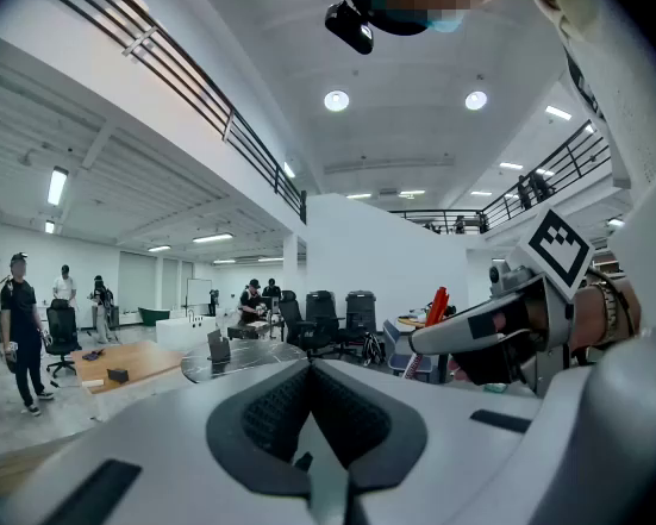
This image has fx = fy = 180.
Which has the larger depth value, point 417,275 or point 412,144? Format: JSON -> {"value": "point 412,144"}
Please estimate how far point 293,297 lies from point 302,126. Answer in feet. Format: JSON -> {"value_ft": 15.9}
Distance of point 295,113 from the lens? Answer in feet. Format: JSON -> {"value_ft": 13.4}
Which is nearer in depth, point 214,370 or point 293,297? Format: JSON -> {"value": "point 214,370"}
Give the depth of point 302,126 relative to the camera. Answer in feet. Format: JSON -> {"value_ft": 15.0}
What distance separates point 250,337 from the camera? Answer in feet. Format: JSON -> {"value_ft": 7.9}
